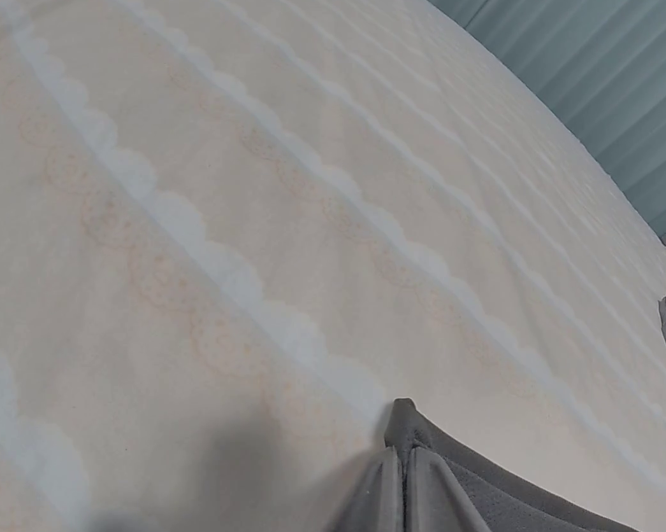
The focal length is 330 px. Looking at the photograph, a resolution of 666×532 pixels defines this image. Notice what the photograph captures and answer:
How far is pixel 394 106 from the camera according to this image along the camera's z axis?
0.244 m

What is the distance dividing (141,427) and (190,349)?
0.085ft

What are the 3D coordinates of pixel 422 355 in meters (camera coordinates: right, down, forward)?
(0.035, 0.036, 0.127)

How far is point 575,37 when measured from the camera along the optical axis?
91.1cm

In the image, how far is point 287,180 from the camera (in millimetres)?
149

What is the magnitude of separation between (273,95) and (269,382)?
0.518 ft

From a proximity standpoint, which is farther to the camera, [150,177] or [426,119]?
[426,119]

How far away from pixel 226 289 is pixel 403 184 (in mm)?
122

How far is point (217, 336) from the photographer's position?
0.100 meters

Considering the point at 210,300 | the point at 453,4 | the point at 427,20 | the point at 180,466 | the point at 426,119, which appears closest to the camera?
the point at 180,466

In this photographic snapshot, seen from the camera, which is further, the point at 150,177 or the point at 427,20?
the point at 427,20

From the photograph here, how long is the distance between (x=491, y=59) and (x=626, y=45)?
26.97 inches

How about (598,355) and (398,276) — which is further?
(598,355)

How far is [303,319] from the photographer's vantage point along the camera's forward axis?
11.5 centimetres

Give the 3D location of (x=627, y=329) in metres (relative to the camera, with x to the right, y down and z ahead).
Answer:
(0.293, 0.062, 0.246)

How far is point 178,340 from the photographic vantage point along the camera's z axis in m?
0.094

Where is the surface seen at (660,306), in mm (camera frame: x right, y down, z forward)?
(515, 58, 363)

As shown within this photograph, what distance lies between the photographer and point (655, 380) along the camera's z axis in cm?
22.7

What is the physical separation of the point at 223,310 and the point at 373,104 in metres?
0.193

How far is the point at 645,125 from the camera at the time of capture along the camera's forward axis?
90.7 cm

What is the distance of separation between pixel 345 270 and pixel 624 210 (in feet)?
3.012

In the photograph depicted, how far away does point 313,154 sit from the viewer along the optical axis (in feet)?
0.548

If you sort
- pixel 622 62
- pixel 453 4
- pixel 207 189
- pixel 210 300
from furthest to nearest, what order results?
pixel 453 4 > pixel 622 62 > pixel 207 189 > pixel 210 300
